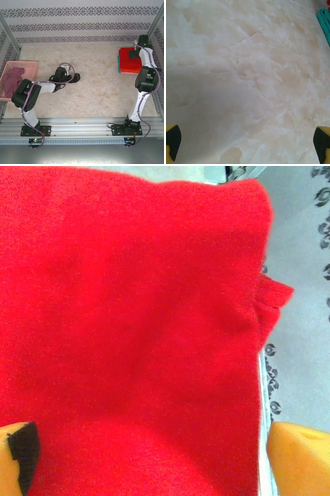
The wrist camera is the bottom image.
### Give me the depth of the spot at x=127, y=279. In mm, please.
125 mm

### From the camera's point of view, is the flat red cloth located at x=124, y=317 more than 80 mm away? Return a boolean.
true

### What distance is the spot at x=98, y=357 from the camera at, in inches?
5 in

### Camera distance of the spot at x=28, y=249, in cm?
11 cm

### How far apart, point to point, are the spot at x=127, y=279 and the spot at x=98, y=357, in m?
0.04 m

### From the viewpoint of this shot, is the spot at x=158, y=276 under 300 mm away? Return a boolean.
true

